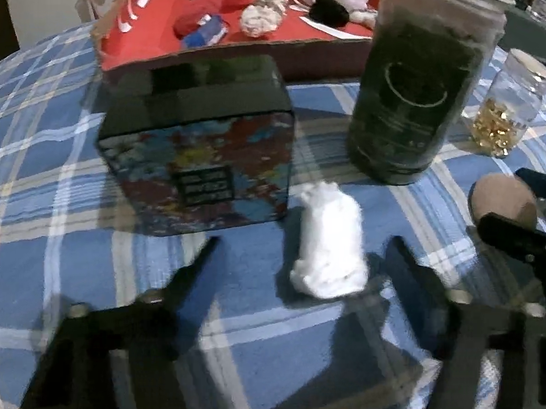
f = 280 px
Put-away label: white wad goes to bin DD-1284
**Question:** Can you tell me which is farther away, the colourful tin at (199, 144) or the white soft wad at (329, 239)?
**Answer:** Depth comparison of the colourful tin at (199, 144) and the white soft wad at (329, 239): the farther is the white soft wad.

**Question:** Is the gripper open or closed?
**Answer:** The gripper is open, with its fingers spread apart.

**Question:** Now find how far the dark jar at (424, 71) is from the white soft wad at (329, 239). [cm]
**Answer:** Measured point to point, the white soft wad at (329, 239) and the dark jar at (424, 71) are 7.9 cm apart.

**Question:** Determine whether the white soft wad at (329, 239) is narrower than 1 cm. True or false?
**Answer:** False

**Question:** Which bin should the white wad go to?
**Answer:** The white wad should go to bin DD-1284.

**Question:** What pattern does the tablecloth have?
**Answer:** The tablecloth has a plaid pattern.

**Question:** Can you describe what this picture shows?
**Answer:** A black gripper reaches over a cloth-covered table holding a white wad, a colourful box-shaped container, jars and a red-lined box of odds and ends.

